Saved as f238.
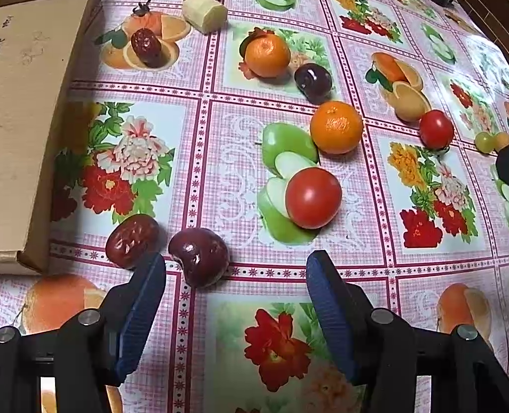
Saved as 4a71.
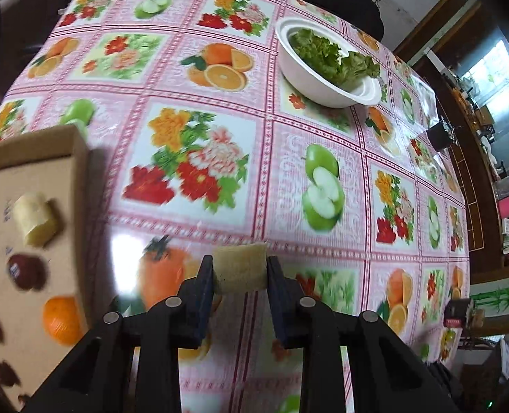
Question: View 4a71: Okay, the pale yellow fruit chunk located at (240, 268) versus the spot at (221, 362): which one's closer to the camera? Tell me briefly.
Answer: Should be the pale yellow fruit chunk located at (240, 268).

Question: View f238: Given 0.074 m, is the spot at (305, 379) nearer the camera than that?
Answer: no

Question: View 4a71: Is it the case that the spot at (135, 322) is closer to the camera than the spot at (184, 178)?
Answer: yes

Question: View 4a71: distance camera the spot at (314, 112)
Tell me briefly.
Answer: Approximately 0.22 m.

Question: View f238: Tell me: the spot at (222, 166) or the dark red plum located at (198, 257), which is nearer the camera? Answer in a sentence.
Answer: That would be the dark red plum located at (198, 257).

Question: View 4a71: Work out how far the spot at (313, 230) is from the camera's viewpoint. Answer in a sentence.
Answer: The camera is 0.18 m from the spot at (313, 230).

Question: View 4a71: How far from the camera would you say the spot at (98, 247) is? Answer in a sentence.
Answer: It's roughly 0.12 m from the lens.

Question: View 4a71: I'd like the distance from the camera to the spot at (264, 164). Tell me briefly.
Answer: 0.18 m, roughly.

